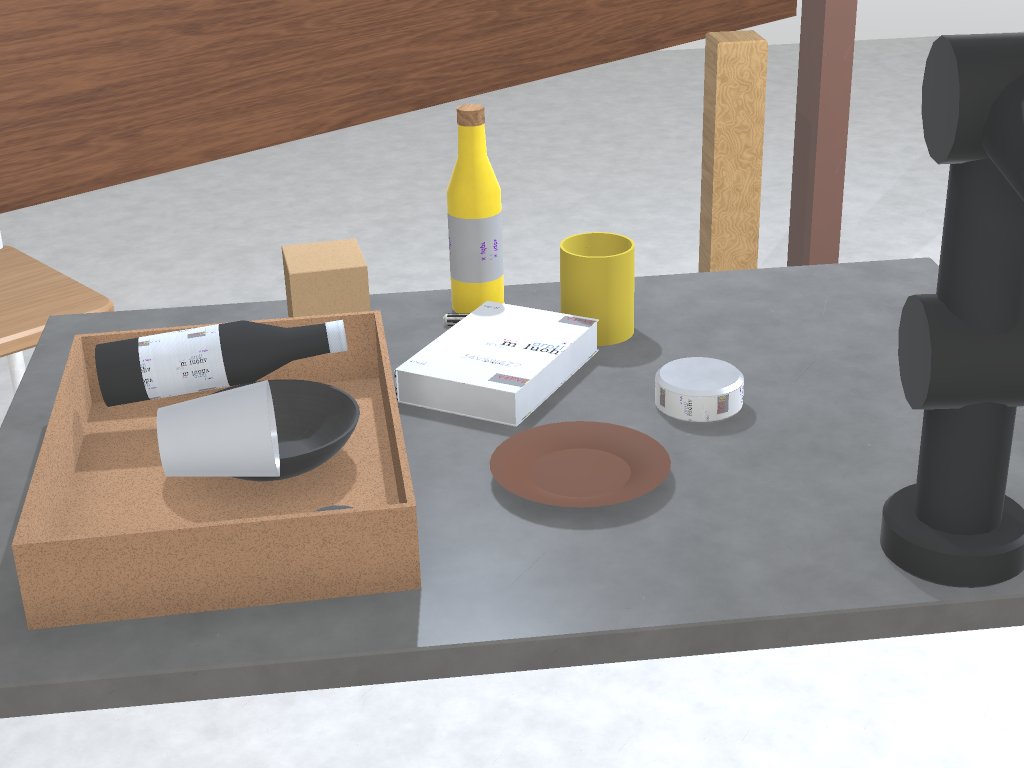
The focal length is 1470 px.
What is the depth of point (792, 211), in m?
3.391
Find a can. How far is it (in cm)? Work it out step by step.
Pixel: (699, 390)
Opposite edges: (655, 390), (742, 390)
Size in the image = 742 − 655 = 87 px
Actual size ≈ 8.2 cm
Depth = focal length × actual size ÷ size in the image = 1470 × 8.2 ÷ 87 = 138.6 cm
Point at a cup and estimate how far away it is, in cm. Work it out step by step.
Pixel: (221, 434)
Opposite edges: (158, 442), (275, 428)
Size in the image = √((275 − 158)² + (442 − 428)²) = 118 px
Actual size ≈ 9.6 cm
Depth = focal length × actual size ÷ size in the image = 1470 × 9.6 ÷ 118 = 119.6 cm
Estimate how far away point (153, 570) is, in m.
1.116
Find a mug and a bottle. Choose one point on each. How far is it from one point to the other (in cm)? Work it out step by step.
Mug: at (599, 282), depth ≈ 154.4 cm
Bottle: at (474, 218), depth ≈ 160.9 cm
Gap across the image ≈ 15.2 cm
Depth gap = 160.9 − 154.4 = 6.5 cm
Total distance = √(gap across the image² + depth gap²) = √(15.2² + 6.5²) = 16.5 cm
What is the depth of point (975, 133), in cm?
99.6
